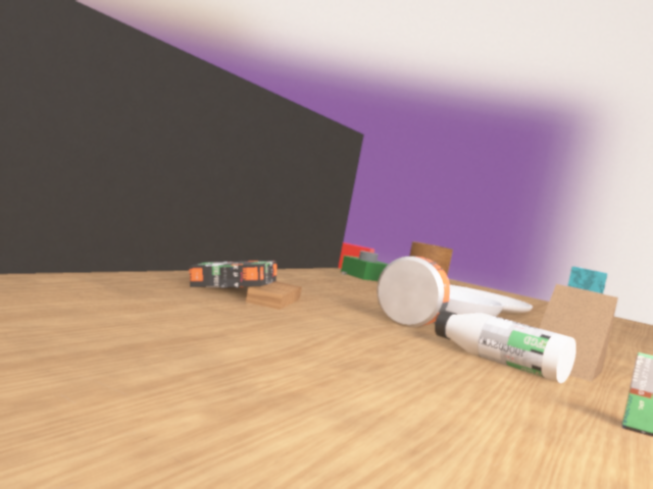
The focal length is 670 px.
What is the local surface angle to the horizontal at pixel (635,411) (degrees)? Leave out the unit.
90
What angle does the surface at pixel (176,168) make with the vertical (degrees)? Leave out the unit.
0
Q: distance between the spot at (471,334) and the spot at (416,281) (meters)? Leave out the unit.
0.123
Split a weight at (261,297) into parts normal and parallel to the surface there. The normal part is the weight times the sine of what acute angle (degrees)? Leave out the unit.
1
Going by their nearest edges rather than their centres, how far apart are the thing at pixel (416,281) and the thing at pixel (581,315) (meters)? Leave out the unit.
0.110
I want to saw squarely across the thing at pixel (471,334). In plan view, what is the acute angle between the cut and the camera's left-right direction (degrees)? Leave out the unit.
51
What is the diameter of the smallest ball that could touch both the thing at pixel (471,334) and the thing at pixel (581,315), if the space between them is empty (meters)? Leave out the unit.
0.026
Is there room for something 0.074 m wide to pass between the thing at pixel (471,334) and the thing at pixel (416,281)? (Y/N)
N
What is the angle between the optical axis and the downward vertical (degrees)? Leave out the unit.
86
